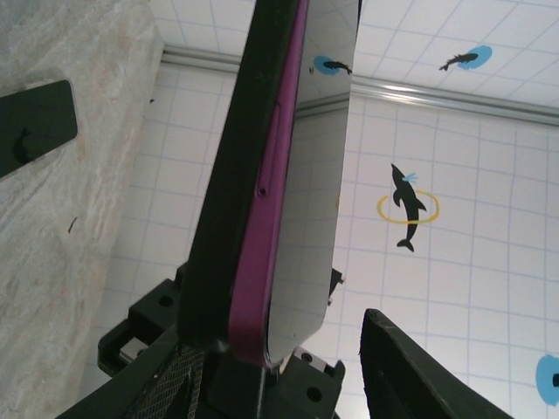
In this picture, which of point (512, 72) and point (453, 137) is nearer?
point (512, 72)

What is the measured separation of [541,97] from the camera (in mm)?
736

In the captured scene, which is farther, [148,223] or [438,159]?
[438,159]

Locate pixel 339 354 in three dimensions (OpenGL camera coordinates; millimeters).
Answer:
(119, -281, -668)

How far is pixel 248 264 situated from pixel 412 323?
0.714 meters

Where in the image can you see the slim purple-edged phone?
(301, 175)

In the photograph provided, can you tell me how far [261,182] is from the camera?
7.1 cm

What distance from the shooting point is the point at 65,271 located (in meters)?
0.463

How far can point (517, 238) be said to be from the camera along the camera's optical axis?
73.6cm

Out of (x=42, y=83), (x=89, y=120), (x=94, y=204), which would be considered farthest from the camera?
(x=94, y=204)

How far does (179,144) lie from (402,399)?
0.722 metres

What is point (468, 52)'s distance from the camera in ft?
2.091

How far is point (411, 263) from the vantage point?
2.335 feet

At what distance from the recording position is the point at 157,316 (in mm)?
162

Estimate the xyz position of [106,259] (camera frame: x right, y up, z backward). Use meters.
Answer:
(-0.294, -0.083, -0.581)

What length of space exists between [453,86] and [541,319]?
0.526 meters

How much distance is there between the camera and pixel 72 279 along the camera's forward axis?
0.483 m

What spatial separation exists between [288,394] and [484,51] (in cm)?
71.9
